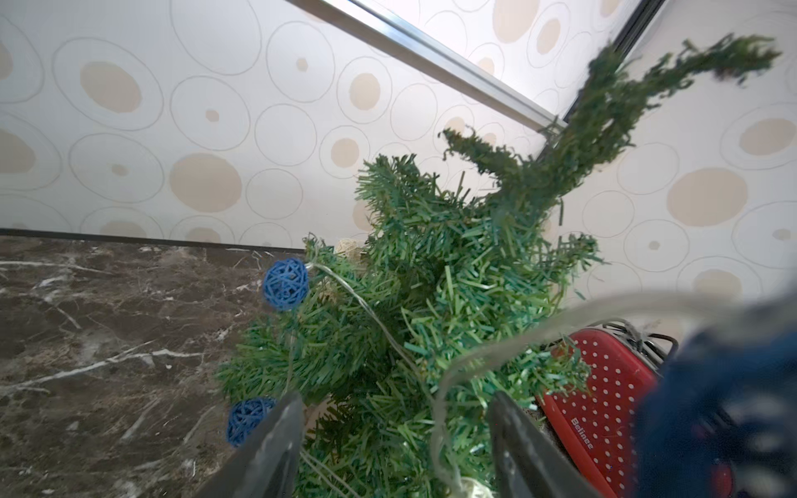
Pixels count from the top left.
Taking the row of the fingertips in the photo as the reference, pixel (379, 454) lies below it.
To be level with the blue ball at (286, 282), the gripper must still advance 7.1 centimeters.
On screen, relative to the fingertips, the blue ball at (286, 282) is higher.
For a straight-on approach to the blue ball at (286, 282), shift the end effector 6.2 centimeters to the left and 0.0 centimeters up.
